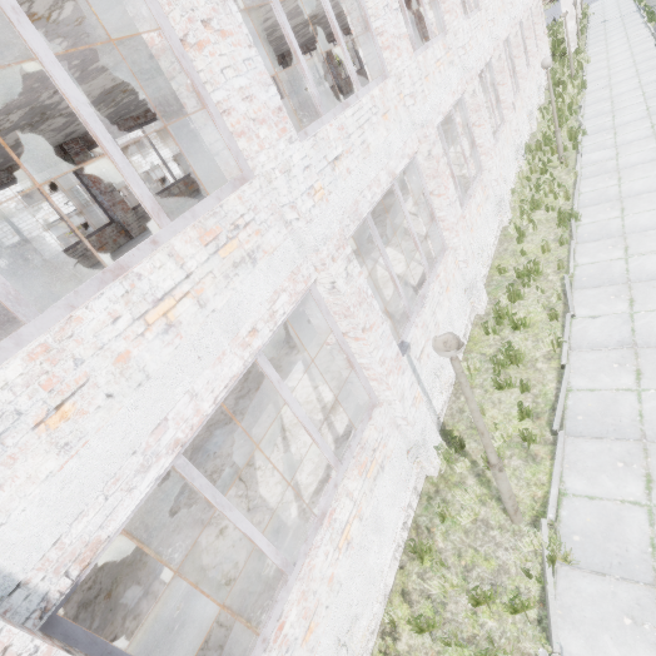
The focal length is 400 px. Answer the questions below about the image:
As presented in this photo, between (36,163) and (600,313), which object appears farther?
(36,163)

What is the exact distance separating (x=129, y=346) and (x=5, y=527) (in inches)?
51.2

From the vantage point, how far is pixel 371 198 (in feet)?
20.1

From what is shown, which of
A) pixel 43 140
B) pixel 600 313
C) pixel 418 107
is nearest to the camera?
pixel 418 107

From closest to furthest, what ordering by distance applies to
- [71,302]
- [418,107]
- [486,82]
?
[71,302] < [418,107] < [486,82]

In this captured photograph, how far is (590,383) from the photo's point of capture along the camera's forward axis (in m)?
6.78

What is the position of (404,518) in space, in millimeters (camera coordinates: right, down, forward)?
(1190, 2947, 6070)

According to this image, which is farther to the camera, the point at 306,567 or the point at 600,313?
the point at 600,313

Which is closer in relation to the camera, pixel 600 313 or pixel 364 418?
pixel 364 418

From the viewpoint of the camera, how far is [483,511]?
5.86 m

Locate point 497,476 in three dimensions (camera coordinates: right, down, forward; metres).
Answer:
(2.14, 1.87, 4.97)

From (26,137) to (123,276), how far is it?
9.26 metres

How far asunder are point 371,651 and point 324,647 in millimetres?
1104

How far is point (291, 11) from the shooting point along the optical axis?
494 inches

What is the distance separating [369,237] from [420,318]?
23.6 ft

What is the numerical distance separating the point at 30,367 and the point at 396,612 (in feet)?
17.0

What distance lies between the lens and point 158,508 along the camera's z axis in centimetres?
738

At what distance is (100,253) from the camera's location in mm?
12894

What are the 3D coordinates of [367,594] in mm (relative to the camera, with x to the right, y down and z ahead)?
(517, 3470, 5098)

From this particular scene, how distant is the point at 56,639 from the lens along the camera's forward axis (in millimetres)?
2511

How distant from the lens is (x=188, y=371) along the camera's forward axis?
3.35m

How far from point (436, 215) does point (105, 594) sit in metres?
9.12

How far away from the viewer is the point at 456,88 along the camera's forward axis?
394 inches
